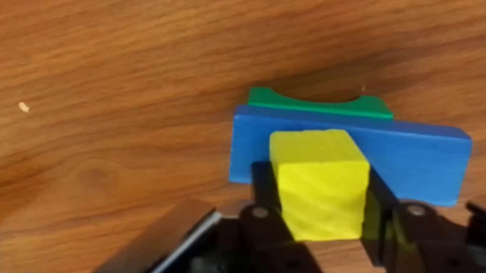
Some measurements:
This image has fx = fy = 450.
Prompt: Compared with the green block at x=368, y=107, does the yellow block at x=321, y=166 have more room between it and the photo's bottom edge?
Response: no

Prompt: Turning the image 90 degrees clockwise, in which half would the yellow block at x=321, y=166 land, bottom or top?
Response: bottom

Prompt: If the robot was trying to centre the yellow block at x=321, y=166, did its aim overshoot to the right?
Response: no

Prompt: To blur out the green block at x=368, y=107 for privacy, which half of the image should I blur, left or right?
Response: right

